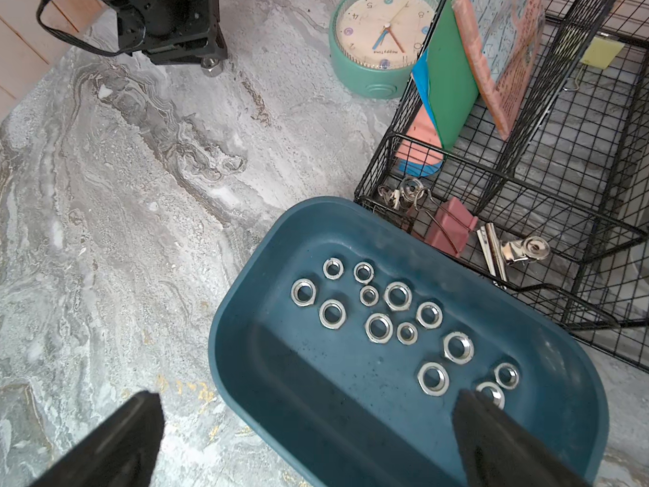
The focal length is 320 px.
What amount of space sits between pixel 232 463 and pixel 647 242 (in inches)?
13.66

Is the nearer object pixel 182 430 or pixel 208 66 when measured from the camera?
pixel 182 430

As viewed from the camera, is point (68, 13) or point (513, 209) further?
point (68, 13)

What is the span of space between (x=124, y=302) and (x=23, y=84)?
0.359 meters

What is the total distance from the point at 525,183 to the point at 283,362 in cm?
23.3

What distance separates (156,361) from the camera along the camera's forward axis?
302 millimetres

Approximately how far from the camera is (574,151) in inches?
12.60

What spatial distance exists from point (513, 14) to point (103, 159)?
0.450 m

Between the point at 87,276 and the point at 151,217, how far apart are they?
0.085 m

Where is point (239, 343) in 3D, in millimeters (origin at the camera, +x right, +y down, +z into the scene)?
(-71, 76, 267)

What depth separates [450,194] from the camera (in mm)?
318

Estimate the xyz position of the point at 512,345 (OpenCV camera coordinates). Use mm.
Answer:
(154, 77, 277)

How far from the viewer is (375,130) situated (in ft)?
1.134

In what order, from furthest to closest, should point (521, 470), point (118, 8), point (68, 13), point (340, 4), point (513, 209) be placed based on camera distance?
point (68, 13), point (340, 4), point (513, 209), point (118, 8), point (521, 470)

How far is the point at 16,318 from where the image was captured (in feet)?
1.062

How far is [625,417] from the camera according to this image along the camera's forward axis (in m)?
0.265

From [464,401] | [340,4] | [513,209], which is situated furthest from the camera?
[340,4]

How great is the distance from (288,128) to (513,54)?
9.01 inches

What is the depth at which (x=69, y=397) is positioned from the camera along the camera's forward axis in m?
0.300

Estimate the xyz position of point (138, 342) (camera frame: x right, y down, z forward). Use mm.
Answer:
(-179, 88, 308)

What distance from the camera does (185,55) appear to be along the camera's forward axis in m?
0.304

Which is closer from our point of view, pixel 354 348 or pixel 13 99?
pixel 354 348

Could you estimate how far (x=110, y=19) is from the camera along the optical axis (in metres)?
0.425
